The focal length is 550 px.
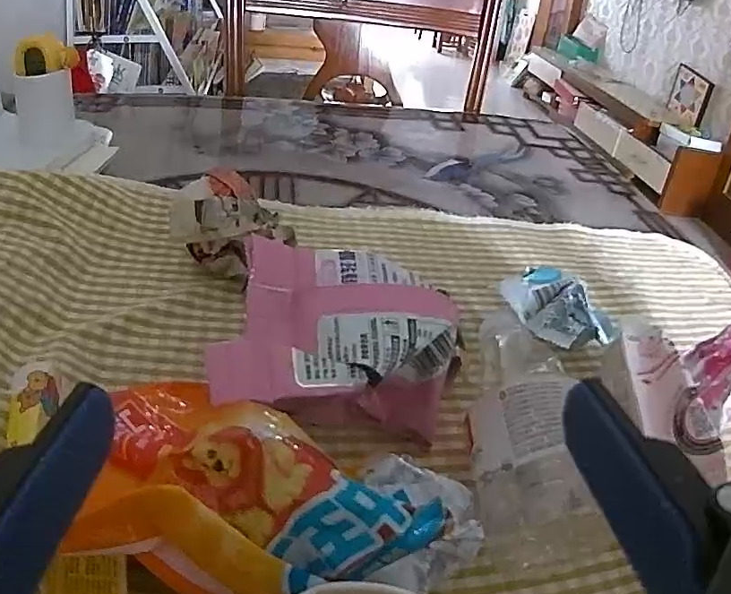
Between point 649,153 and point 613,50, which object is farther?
point 613,50

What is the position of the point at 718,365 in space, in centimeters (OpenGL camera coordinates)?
(23.6, -5.3, -31.4)

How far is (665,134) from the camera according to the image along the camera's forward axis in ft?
8.054

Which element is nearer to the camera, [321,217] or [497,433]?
[497,433]

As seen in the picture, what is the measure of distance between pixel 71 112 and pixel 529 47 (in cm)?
463.2

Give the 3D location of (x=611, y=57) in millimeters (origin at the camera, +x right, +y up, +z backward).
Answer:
(1728, 1599, -3282)

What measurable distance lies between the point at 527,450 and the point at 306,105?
0.603 metres

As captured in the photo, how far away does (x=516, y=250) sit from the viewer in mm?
461

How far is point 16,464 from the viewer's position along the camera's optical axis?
0.246 ft

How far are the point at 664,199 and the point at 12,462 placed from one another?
287.6 cm

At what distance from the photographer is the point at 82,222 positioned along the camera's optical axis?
0.377 m

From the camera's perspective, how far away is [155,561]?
159 mm

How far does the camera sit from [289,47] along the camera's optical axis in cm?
200.6

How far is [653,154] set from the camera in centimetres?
249.4

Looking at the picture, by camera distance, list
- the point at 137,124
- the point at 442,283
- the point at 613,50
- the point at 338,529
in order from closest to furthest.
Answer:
1. the point at 338,529
2. the point at 442,283
3. the point at 137,124
4. the point at 613,50

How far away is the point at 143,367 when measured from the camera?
0.982ft

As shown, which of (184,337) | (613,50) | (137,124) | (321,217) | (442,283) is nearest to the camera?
(184,337)

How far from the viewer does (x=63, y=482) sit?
0.270 ft

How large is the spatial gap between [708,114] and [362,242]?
9.588 ft

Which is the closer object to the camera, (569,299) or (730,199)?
(569,299)

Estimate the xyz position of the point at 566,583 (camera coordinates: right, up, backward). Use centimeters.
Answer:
(9.5, -13.8, -22.4)

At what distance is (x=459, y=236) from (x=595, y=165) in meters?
0.333

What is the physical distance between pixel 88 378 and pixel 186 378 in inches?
2.24
